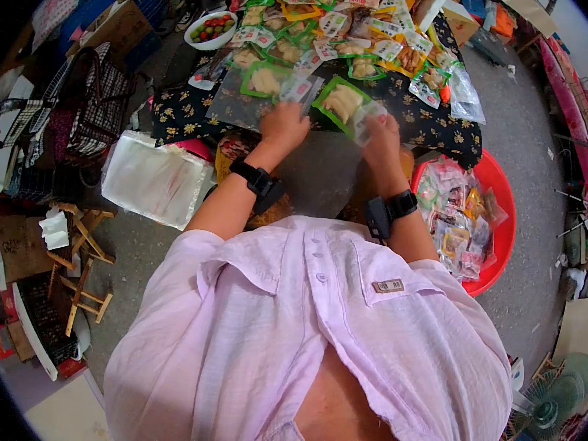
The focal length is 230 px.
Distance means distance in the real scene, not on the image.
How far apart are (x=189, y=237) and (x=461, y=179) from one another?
100.1 centimetres

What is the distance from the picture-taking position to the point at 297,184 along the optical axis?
906 mm

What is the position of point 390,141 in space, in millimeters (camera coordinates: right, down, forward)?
(156, -129, 327)

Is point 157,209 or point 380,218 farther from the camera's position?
point 157,209

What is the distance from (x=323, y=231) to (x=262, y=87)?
0.311 m

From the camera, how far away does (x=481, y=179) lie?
828 mm

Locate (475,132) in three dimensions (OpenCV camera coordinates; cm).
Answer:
(45.6, -22.7, 39.6)

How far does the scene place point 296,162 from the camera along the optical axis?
886mm

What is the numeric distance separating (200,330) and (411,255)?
1.023ft

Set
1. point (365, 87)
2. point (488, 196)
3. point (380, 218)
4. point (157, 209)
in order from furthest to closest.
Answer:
point (488, 196) > point (157, 209) > point (365, 87) > point (380, 218)

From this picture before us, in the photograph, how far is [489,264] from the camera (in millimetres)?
684

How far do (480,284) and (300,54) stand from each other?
1068 mm

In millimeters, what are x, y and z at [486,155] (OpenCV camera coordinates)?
(859, -295, 699)

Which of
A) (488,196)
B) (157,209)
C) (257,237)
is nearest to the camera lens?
(257,237)

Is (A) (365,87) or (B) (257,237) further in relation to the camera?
(A) (365,87)

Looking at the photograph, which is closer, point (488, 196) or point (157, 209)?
point (157, 209)

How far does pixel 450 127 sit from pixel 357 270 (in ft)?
1.436

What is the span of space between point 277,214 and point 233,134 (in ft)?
0.664

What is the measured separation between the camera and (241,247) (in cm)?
24.4

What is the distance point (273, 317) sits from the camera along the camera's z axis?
6.86 inches

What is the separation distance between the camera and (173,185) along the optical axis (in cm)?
56.5

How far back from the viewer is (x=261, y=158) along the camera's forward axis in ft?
1.102

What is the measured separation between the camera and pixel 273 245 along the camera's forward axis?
0.808 feet
